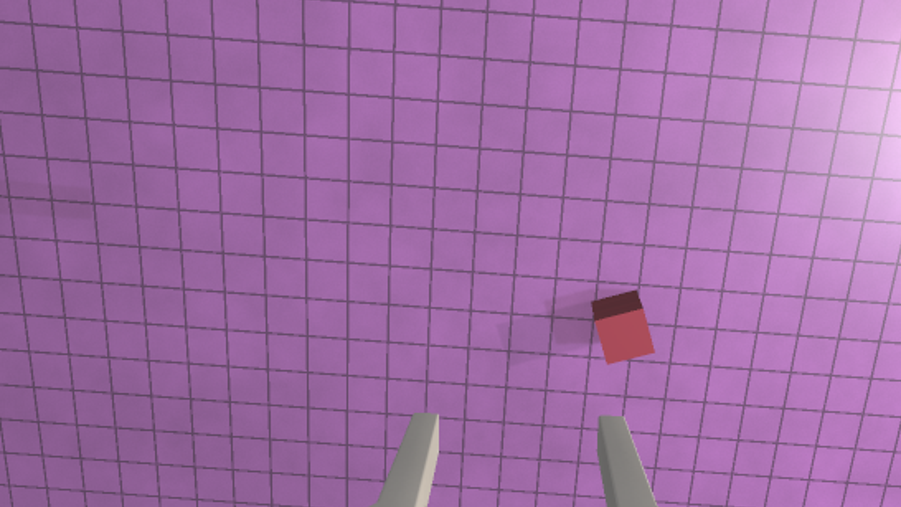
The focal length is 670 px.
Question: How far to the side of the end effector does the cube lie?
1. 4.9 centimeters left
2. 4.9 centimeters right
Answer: 2. 4.9 centimeters right

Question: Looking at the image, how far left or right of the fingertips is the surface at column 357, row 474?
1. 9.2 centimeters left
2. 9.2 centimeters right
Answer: 1. 9.2 centimeters left

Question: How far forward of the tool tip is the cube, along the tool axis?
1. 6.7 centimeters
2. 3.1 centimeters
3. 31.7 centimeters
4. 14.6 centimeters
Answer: 4. 14.6 centimeters

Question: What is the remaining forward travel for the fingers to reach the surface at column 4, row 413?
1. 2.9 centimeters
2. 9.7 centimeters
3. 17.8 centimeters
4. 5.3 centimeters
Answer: 3. 17.8 centimeters

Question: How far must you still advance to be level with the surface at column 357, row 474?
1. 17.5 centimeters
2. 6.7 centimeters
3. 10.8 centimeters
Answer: 1. 17.5 centimeters

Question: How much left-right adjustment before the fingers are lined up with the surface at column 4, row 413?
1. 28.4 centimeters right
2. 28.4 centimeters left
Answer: 2. 28.4 centimeters left

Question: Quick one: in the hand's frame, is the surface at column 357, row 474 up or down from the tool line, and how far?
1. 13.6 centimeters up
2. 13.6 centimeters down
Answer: 2. 13.6 centimeters down

